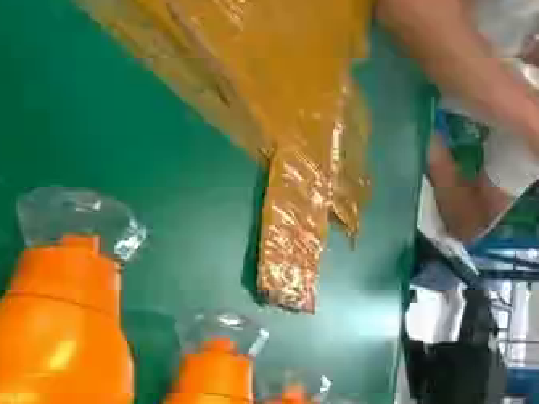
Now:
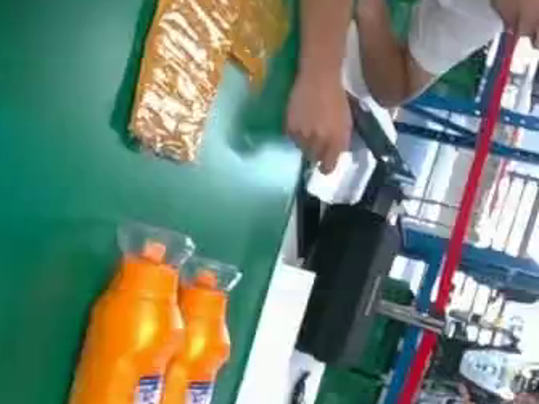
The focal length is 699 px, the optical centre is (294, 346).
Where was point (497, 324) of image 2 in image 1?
out of view
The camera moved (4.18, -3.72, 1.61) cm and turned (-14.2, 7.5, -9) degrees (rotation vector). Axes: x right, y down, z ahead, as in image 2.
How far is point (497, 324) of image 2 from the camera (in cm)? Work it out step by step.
Same point in image 1: out of view, so can't triangulate
Depth by eye ≈ 450.7 cm
